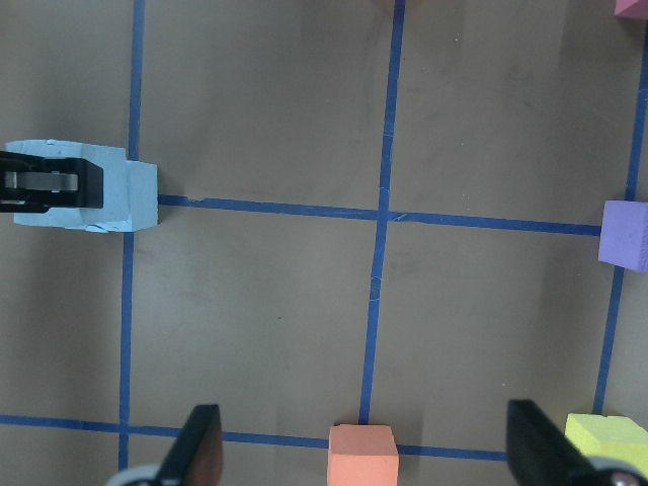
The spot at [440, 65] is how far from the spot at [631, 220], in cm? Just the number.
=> 21.9
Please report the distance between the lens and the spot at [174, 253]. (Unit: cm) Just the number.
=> 46.3
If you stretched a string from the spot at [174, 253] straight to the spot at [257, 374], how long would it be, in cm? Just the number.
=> 14.6
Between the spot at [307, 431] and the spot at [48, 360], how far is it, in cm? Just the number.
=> 27.3
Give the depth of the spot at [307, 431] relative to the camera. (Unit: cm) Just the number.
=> 48.3
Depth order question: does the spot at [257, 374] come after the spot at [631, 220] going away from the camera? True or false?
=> true
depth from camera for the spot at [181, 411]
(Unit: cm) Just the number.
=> 48.2
